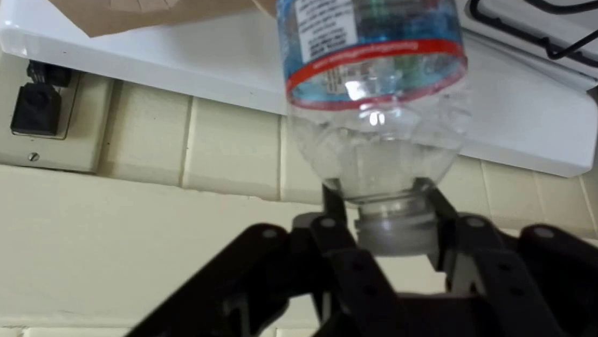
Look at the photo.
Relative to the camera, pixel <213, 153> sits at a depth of three hundred forty-one millimetres.
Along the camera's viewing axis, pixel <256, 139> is three hundred sixty-one millimetres out.
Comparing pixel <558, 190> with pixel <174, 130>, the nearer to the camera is pixel <174, 130>.
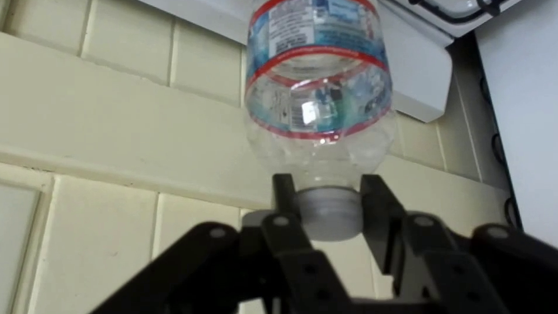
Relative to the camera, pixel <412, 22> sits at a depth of five hundred eighty-six millimetres.
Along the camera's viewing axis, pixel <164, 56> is four hundred twenty-two millimetres out.
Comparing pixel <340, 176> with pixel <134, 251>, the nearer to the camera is pixel <340, 176>.
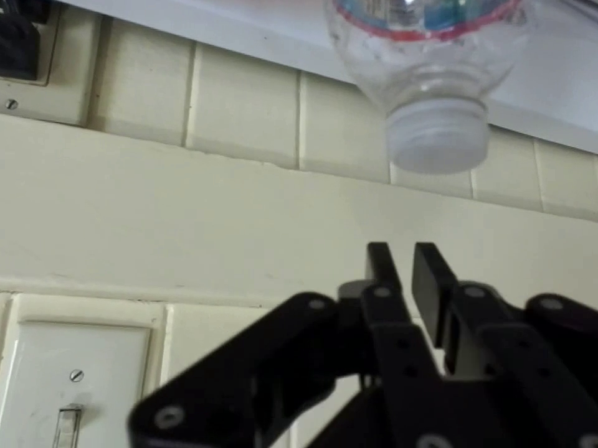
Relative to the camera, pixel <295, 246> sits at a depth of three hundred thirteen millimetres.
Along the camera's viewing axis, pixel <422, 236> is three hundred fifty-four millimetres out.
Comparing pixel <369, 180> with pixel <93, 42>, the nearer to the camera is pixel <93, 42>.
